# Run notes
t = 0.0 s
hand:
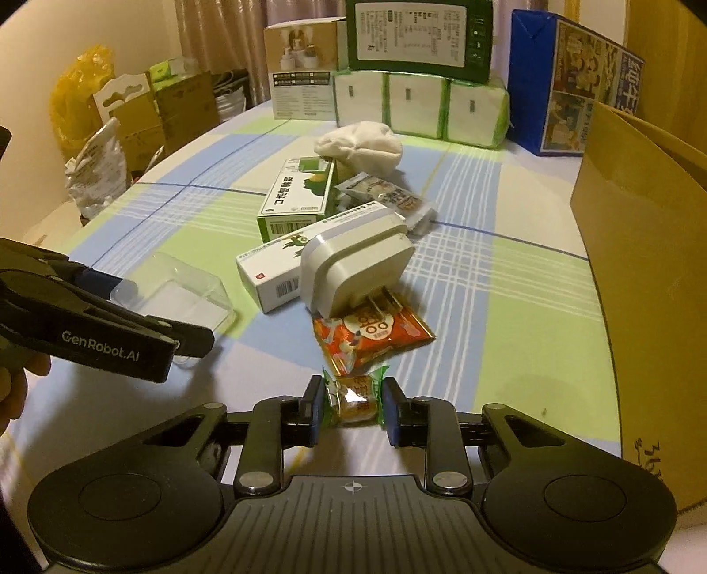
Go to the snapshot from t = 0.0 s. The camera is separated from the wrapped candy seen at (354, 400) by 5.6in.
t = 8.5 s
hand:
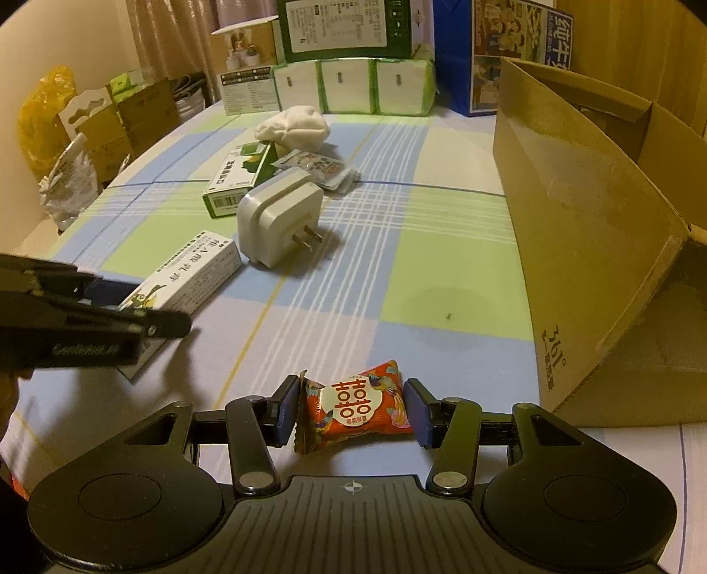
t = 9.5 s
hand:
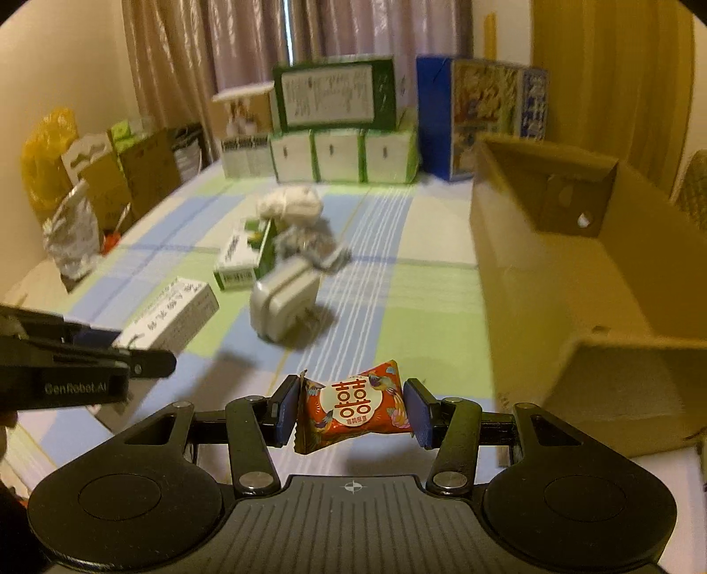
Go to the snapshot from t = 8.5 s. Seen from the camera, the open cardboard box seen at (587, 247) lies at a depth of 4.5in.
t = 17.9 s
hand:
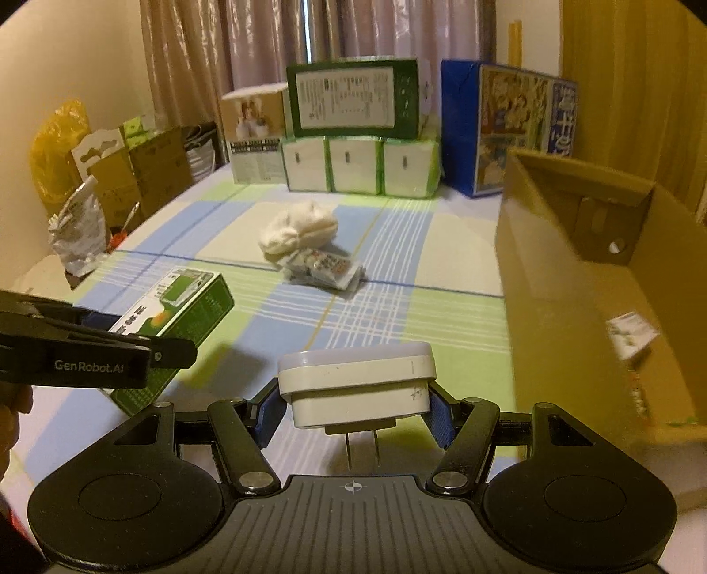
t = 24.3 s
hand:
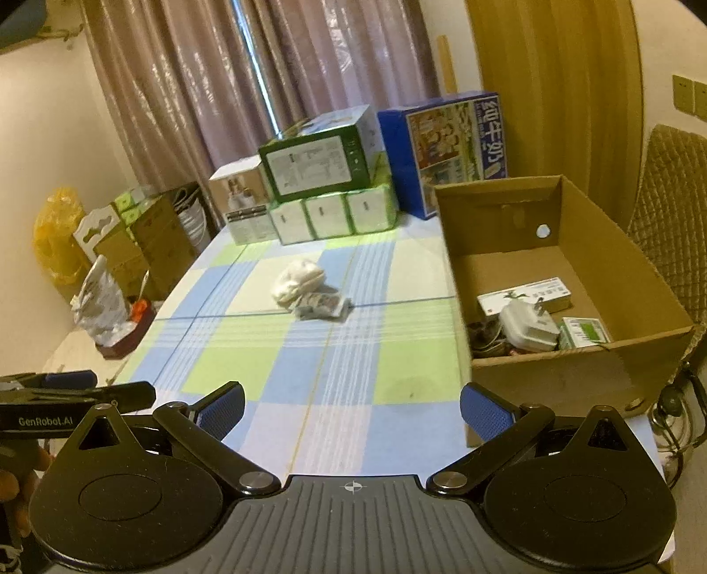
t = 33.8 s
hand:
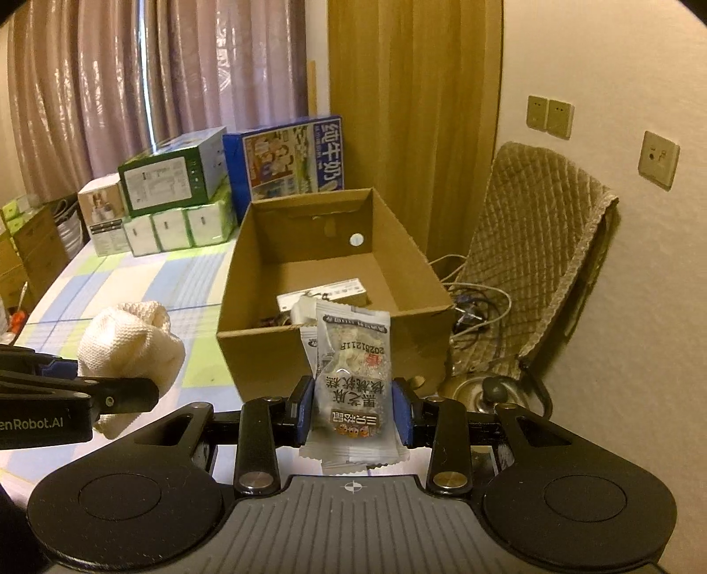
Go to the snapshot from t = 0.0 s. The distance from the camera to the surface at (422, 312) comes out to 8.3in.
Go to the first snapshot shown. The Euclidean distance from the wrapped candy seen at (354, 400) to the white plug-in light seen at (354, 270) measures 2.5in.
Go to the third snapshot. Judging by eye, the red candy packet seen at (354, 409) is 5.2in from the camera.
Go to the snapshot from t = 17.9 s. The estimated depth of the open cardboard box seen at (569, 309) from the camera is 5.5in.
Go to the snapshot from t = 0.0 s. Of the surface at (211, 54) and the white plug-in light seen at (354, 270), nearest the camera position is the white plug-in light seen at (354, 270).
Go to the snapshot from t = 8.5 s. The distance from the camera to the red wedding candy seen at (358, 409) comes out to 5.2in.
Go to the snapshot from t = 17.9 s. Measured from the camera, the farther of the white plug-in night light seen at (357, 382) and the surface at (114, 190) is the surface at (114, 190).
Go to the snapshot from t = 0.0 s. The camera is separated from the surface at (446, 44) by 12.5in.
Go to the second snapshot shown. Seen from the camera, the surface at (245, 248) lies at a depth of 9.0in.
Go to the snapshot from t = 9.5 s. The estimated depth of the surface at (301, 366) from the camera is 10.7in.
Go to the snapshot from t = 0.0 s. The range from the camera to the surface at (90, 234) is 12.4in.
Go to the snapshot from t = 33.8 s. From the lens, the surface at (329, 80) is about 27.2in away.
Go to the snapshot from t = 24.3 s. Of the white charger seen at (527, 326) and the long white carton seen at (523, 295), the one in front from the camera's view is the white charger.
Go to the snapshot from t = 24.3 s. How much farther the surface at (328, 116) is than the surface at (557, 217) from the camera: 8.7in.
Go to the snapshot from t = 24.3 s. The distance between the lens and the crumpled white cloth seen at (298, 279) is 20.1in.
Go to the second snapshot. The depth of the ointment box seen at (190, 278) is 8.1in.
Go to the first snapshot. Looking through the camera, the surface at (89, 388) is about 6.8in away.
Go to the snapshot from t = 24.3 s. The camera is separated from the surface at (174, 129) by 56.7in.
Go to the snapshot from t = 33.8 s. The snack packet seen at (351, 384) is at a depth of 5.3in.
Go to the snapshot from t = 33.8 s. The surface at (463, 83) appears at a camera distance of 29.0in.
